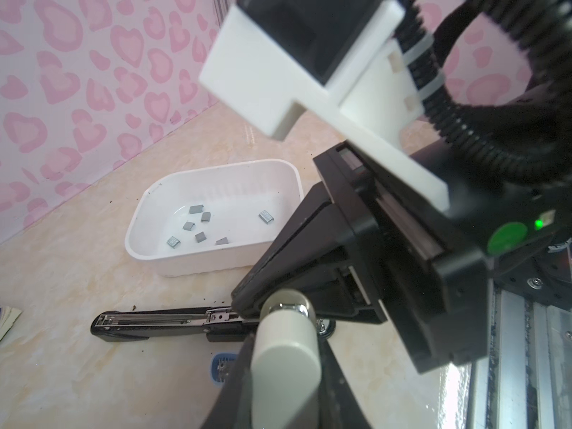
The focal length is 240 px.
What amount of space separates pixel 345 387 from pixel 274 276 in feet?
0.182

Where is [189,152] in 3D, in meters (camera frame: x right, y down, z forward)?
(-0.229, -0.137, 0.567)

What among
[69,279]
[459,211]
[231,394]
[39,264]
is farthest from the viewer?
[39,264]

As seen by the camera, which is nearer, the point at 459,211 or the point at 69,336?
the point at 459,211

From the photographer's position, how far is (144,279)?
1.154 feet

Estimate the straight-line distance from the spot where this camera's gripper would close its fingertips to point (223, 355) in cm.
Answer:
17.7

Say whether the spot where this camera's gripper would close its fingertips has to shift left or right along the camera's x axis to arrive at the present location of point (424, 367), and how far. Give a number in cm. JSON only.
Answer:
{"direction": "right", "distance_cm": 6.0}

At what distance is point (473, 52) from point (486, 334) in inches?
24.52

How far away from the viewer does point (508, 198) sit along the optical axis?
0.089m

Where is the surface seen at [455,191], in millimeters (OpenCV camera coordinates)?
(65, -8, 93)

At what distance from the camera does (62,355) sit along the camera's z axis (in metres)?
0.292

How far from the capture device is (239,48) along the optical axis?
0.061 m

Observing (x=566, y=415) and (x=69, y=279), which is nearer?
(x=566, y=415)

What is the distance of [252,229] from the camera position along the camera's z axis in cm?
39.0

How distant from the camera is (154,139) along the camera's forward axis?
0.648 m

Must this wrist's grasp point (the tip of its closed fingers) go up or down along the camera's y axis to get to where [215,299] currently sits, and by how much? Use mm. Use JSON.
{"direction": "down", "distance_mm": 55}

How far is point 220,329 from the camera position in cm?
27.6

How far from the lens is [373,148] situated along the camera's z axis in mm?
75

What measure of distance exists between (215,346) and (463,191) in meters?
0.287

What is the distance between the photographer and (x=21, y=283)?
0.368 meters

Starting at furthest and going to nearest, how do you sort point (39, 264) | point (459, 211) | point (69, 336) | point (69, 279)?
point (39, 264) > point (69, 279) > point (69, 336) > point (459, 211)

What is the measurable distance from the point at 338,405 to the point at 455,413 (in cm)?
25.3

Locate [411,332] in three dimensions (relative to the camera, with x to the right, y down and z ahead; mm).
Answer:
(53, 47, 102)

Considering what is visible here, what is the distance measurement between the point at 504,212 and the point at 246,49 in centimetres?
10.4

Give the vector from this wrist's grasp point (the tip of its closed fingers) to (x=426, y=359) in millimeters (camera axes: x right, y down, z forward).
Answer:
(59, 5, 4)

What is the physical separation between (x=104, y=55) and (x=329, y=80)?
65.5 centimetres

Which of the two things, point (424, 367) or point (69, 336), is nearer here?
point (424, 367)
